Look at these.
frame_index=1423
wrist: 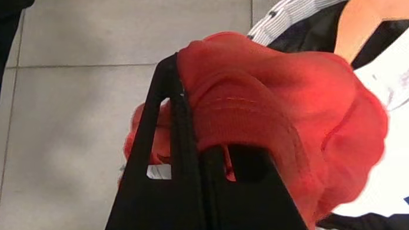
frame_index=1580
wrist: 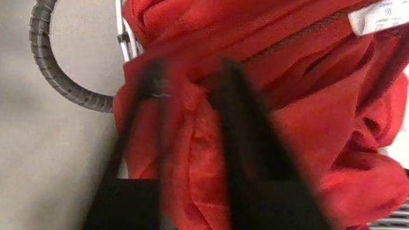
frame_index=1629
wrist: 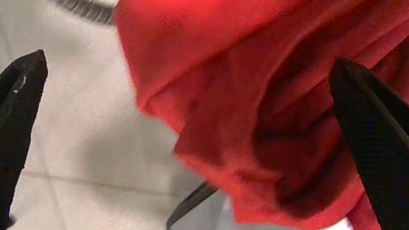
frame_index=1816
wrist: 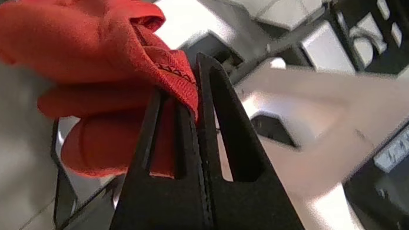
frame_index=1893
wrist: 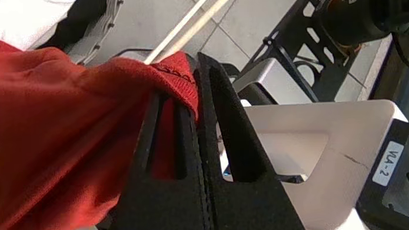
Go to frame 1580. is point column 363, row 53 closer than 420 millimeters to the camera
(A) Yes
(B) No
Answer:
(A) Yes
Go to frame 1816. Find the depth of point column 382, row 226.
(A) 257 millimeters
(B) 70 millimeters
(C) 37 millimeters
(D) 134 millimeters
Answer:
(A) 257 millimeters
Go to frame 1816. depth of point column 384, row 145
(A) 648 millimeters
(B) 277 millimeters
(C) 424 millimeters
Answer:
(B) 277 millimeters
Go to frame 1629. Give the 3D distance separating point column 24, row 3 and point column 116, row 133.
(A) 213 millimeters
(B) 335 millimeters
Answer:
(B) 335 millimeters
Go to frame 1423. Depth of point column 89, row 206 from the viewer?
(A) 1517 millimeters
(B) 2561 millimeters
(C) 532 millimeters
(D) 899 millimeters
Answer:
(D) 899 millimeters
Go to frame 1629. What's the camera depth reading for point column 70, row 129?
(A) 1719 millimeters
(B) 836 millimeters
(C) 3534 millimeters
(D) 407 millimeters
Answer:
(B) 836 millimeters
